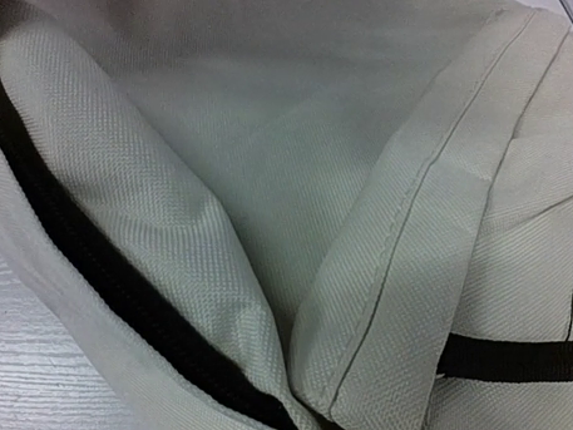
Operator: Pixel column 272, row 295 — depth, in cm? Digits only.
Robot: 12.0
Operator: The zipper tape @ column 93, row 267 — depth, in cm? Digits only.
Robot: 8.7
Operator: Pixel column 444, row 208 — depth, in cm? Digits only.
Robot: 10.9
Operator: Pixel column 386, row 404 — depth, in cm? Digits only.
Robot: 8.2
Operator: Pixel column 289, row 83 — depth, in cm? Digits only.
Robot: 16.9
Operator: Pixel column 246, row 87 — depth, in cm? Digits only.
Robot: 16.2
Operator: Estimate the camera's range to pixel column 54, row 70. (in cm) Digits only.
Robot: 9.4
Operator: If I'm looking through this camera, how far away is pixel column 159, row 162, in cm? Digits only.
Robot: 10.2
